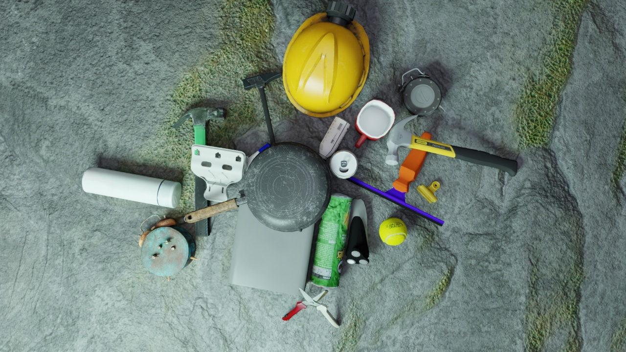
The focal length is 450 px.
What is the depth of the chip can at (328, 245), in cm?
107.4
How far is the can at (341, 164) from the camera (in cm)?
103.7
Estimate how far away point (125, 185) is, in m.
1.071
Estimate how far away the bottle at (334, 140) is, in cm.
108.0
